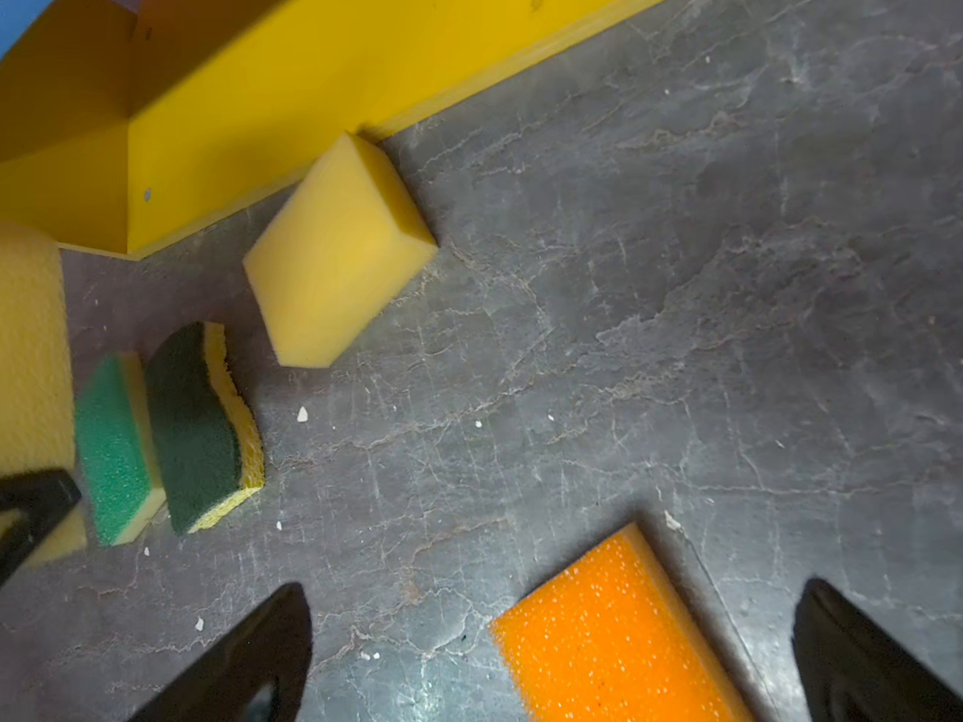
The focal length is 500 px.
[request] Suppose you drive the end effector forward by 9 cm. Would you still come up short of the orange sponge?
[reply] no
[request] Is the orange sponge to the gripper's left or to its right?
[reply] right
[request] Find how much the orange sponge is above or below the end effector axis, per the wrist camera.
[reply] down 8.9 cm
